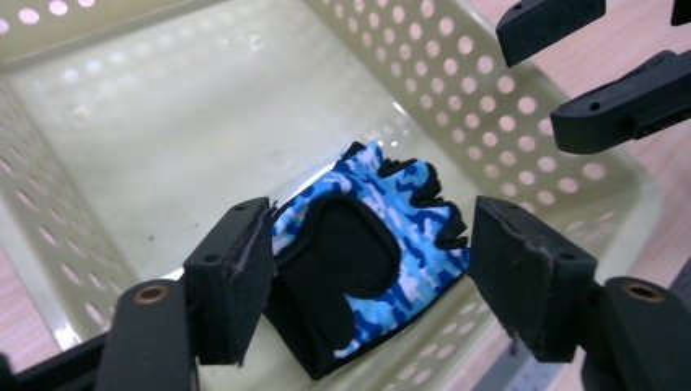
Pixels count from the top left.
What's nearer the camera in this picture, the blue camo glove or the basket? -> The blue camo glove.
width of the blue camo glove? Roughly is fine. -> 11 cm.
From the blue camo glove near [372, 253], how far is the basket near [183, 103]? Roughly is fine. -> 14 cm.
